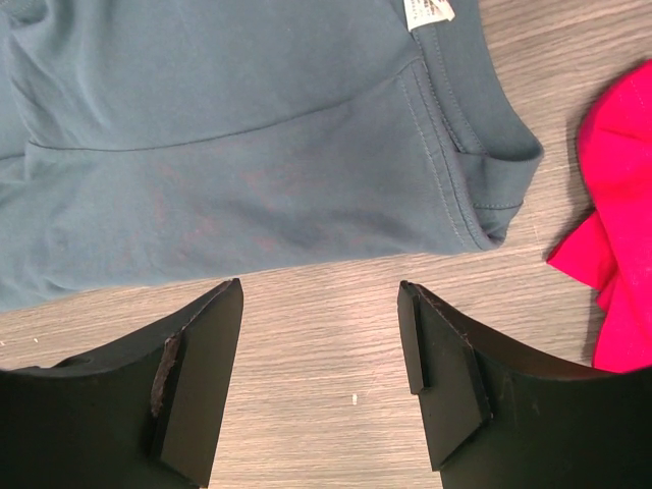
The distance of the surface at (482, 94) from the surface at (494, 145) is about 1.0 inches.
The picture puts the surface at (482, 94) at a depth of 7.7 inches.
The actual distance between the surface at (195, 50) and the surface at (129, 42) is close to 1.6 inches.
